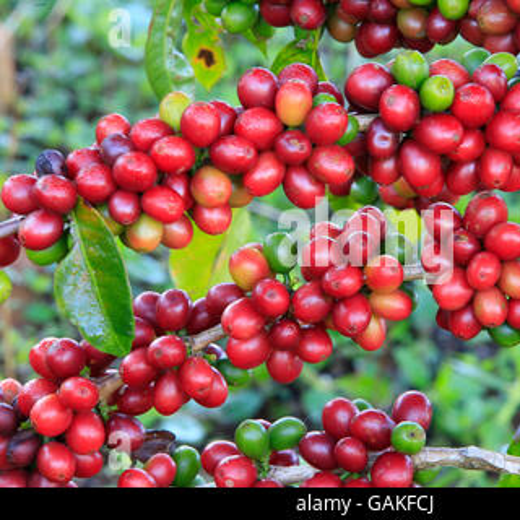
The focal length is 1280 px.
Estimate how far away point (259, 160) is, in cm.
40.5
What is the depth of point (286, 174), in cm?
41.2
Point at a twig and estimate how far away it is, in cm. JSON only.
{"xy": [483, 465], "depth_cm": 41.8}
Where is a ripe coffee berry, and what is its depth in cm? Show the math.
Location: (200, 124)
Endpoints: (199, 101), (202, 147)
Size in pixels = √((202 - 199)² + (147 - 101)²) = 46 px
Physical size ≈ 1.4 cm
Distance from the camera = focal length · physical size / size in pixels = 1280 · 1.4 / 46 = 39.0 cm
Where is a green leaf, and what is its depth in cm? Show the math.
Location: (96, 285)
Endpoints: (80, 203), (112, 355)
Size in pixels = √((112 - 80)² + (355 - 203)²) = 155 px
Physical size ≈ 4.9 cm
Distance from the camera = focal length · physical size / size in pixels = 1280 · 4.9 / 155 = 40.5 cm
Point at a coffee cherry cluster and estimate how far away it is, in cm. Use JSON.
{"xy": [498, 125], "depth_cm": 40.3}
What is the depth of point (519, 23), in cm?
43.9
